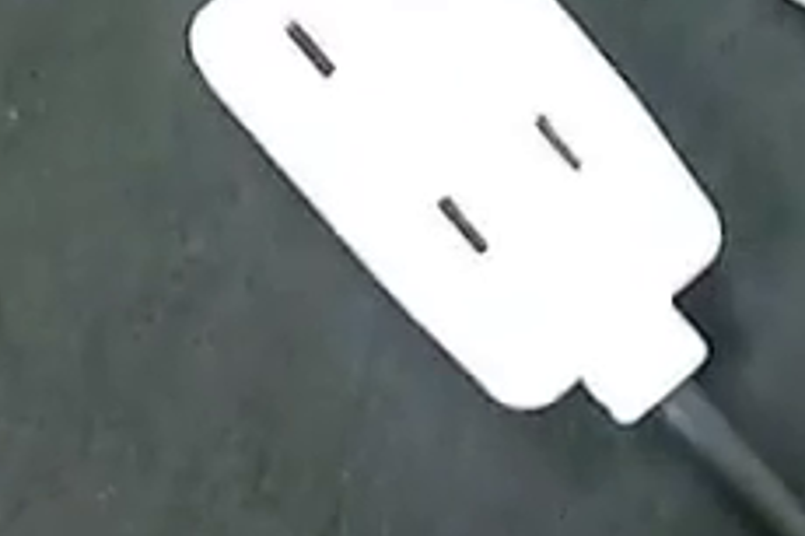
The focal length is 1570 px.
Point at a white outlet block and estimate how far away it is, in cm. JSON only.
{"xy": [460, 127], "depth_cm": 14.8}
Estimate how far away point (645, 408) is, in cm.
15.3
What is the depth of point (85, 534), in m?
0.158
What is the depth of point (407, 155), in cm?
14.7
